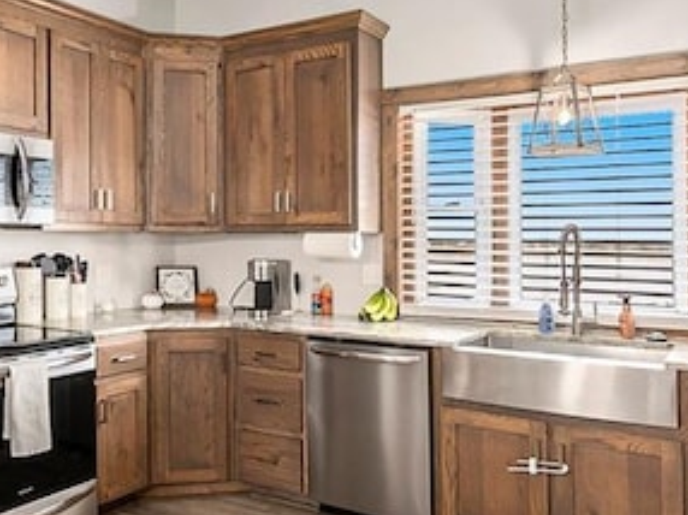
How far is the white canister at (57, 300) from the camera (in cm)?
372.9
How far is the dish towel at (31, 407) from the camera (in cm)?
290.7
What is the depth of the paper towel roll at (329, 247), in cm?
383.4
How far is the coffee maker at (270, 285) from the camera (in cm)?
419.9
